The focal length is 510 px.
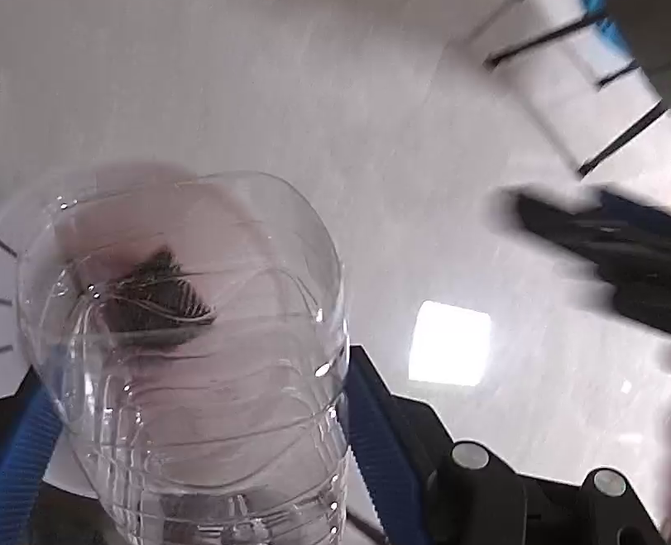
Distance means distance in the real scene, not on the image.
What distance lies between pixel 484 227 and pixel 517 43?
0.61m

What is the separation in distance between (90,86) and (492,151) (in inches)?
37.46

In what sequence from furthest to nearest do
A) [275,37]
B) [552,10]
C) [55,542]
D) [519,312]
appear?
[552,10], [519,312], [275,37], [55,542]

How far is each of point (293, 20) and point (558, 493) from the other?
3.619ft

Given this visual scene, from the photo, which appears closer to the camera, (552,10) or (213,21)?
(213,21)

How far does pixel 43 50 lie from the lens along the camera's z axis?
772 mm

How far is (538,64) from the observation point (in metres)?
1.40

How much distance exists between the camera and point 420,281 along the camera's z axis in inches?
43.00

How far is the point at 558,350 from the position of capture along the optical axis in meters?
1.30

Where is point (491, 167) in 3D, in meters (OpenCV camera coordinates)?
(0.404, -0.251, 1.228)

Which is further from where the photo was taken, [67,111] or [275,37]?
[275,37]

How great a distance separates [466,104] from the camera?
3.979 feet

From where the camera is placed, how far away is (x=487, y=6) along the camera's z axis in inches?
51.98

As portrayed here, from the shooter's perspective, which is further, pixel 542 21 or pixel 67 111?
pixel 542 21

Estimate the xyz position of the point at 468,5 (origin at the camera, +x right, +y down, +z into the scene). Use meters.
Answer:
(0.421, -0.731, 1.280)

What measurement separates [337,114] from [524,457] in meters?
0.97

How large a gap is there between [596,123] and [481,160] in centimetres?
65.2

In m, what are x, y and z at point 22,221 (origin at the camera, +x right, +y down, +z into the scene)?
(-0.228, -0.036, 0.323)

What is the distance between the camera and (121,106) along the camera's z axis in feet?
2.74

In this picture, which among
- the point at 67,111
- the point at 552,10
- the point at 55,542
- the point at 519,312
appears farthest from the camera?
the point at 552,10

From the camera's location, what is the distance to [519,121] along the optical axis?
1307mm

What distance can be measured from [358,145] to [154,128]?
42.3 centimetres

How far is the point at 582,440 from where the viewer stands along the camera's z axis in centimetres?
135.2
